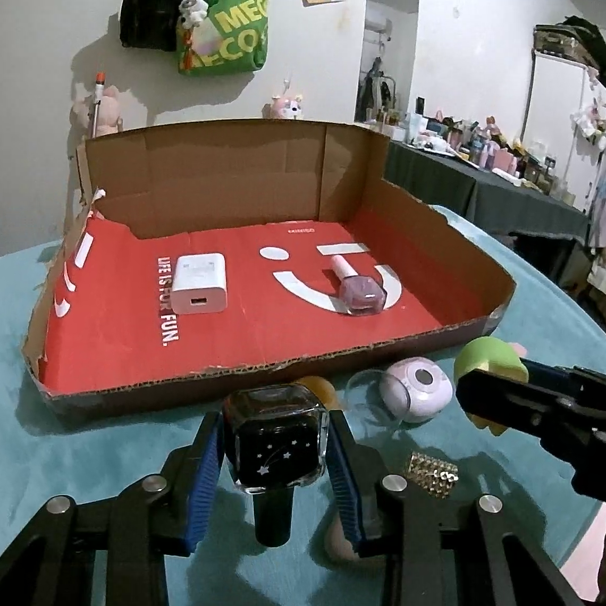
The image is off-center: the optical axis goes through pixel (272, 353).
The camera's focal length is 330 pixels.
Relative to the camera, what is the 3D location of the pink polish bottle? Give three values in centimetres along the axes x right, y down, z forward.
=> (7.6, -3.7, 26.9)
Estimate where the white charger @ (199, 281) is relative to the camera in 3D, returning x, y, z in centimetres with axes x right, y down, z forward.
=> (-5.8, -4.4, 25.5)
